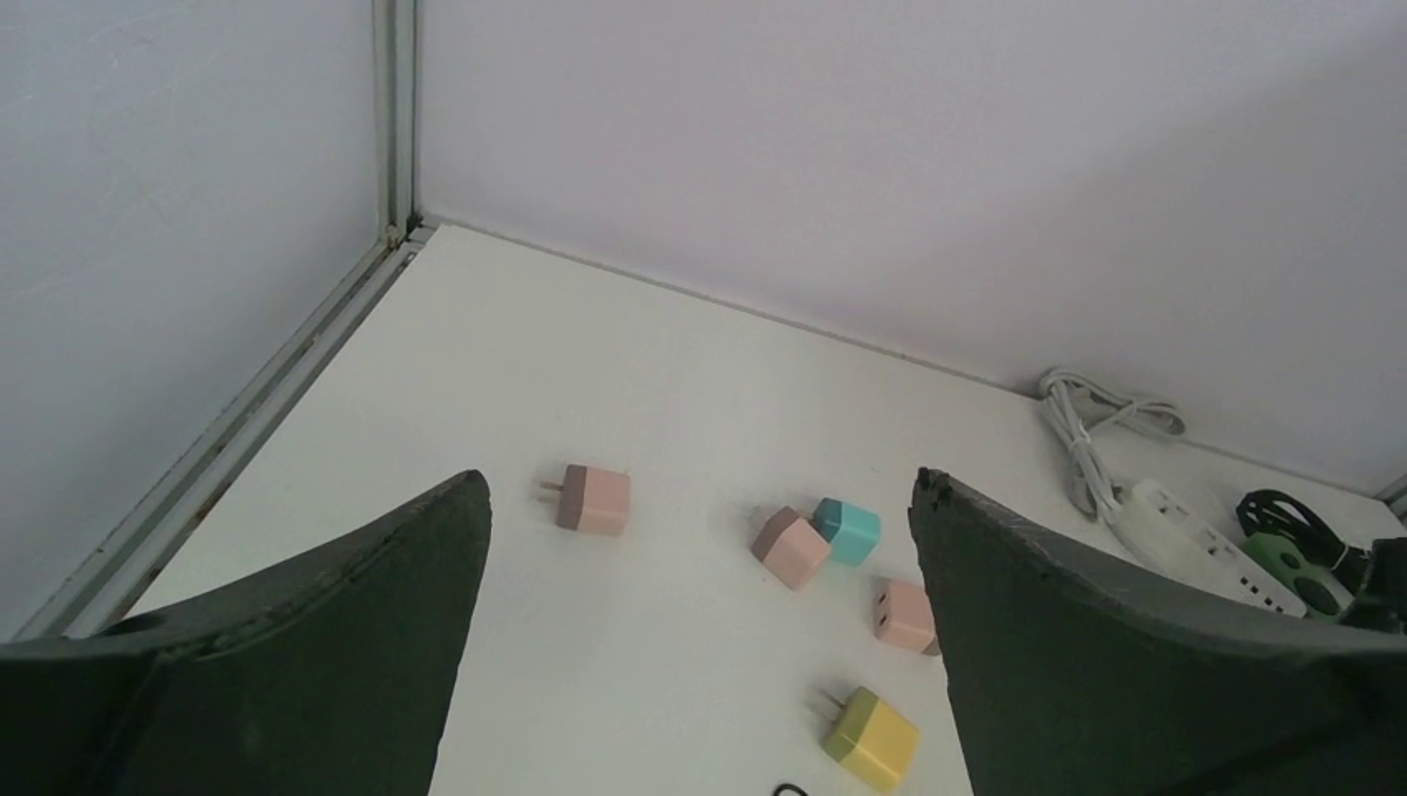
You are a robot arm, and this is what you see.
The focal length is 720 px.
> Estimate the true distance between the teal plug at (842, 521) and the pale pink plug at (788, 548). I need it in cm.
4.8
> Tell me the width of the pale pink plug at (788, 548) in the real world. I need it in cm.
4.7
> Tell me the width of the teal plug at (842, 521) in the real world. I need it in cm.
4.7
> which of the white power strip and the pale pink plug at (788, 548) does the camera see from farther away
white power strip
